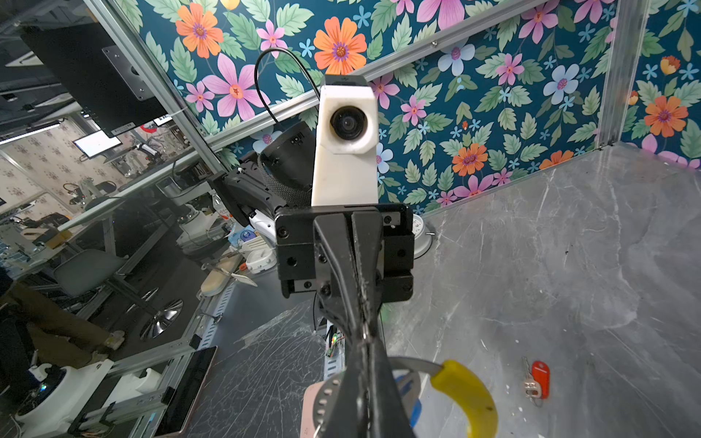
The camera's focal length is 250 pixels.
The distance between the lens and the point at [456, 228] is 64 centimetres.
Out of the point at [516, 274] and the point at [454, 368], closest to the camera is the point at [454, 368].
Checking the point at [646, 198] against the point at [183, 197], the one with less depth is the point at [646, 198].
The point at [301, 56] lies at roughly 55 centimetres from the camera.
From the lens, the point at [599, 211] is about 53 centimetres away.
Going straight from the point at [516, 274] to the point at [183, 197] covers 91 centimetres.
